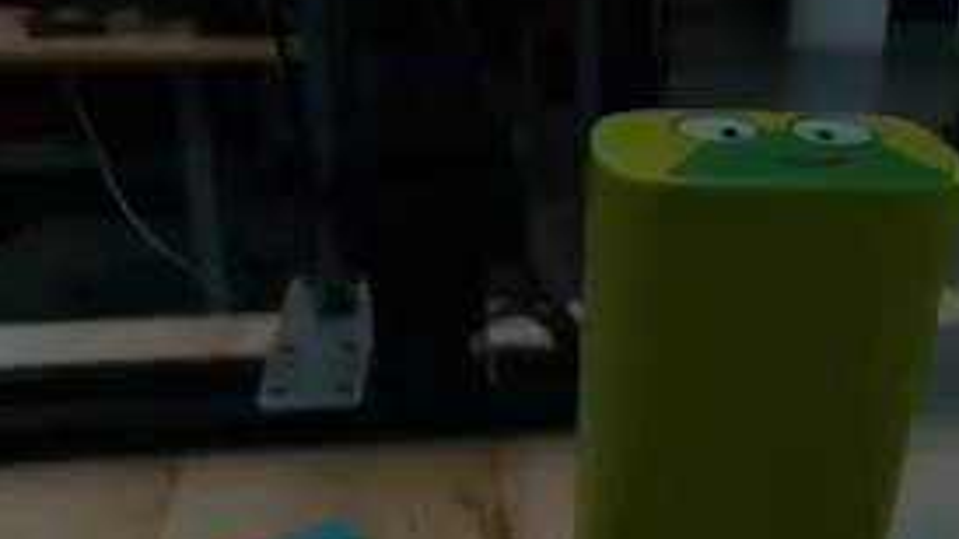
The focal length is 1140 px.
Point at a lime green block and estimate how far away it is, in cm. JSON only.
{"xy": [768, 215], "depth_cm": 7.4}
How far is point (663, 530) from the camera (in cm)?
8.4
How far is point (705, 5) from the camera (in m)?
4.552
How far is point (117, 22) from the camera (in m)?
2.534
